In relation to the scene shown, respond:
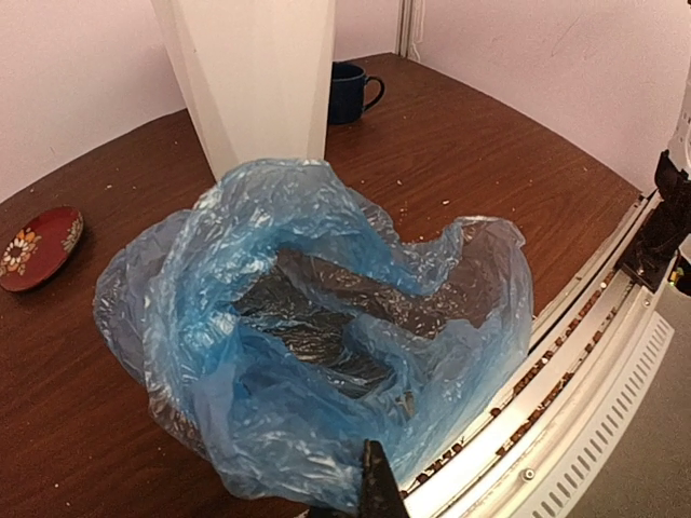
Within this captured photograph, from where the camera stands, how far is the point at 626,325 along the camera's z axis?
0.33 m

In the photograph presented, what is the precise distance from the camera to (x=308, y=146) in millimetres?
425

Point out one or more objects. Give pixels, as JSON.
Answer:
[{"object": "trash bag", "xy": [314, 325]}]

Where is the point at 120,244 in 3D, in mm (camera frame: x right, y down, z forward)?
(-298, -32, 396)

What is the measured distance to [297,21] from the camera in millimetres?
284

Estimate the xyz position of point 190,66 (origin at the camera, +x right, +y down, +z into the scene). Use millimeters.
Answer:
(-163, -202, 298)

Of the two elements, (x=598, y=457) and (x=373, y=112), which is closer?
(x=598, y=457)

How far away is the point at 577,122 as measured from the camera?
0.61 m

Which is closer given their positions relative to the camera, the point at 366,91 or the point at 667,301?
the point at 667,301

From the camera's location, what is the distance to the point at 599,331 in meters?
0.33

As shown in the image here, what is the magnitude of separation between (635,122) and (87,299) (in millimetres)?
907

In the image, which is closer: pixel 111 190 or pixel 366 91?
pixel 111 190

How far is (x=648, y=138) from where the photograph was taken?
49.6cm

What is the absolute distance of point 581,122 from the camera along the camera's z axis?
23.74 inches

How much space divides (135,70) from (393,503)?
2.456ft

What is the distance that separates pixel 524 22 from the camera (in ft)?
1.90

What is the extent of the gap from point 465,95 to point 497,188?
12.81 inches

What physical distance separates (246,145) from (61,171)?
457 millimetres
